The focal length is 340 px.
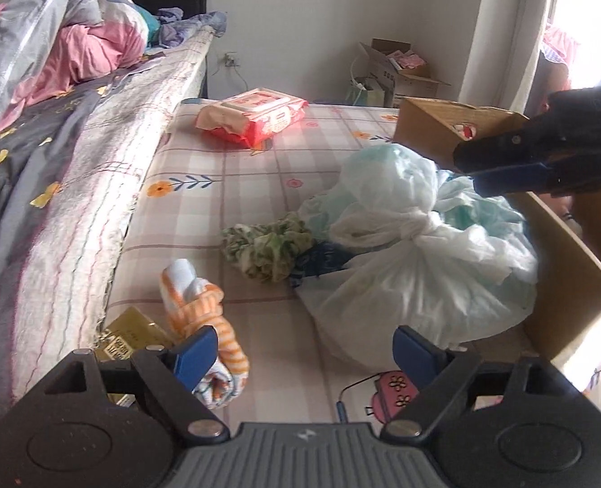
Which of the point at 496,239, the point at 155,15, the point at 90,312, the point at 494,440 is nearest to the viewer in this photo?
the point at 494,440

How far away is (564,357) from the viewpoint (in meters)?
0.260

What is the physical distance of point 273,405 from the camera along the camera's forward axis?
0.228m

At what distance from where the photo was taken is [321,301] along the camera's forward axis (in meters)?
0.277

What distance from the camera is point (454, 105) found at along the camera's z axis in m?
0.468

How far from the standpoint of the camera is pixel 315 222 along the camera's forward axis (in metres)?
0.369

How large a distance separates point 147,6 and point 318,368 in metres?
1.951

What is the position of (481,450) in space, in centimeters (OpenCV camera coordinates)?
(3.4, 3.9, 4.8)

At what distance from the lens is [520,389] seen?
63mm

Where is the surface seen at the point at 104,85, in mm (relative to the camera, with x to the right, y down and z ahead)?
(-539, -437, 728)

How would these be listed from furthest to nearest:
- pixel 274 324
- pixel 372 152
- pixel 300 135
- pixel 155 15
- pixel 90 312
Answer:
pixel 155 15 > pixel 300 135 > pixel 372 152 > pixel 274 324 > pixel 90 312

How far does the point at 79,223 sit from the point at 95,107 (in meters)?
0.493

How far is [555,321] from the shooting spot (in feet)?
0.807

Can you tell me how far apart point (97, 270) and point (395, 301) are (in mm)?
233

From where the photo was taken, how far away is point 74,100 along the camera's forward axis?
2.053 ft

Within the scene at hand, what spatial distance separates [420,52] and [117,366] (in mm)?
2244

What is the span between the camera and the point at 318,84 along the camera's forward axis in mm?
1943

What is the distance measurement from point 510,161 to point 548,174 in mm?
63

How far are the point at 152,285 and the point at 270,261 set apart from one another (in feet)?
0.383

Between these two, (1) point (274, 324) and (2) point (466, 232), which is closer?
(2) point (466, 232)

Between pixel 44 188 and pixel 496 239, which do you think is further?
pixel 44 188

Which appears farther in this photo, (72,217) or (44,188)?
(44,188)

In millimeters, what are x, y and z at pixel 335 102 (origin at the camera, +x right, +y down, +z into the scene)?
(221, -905, 1996)
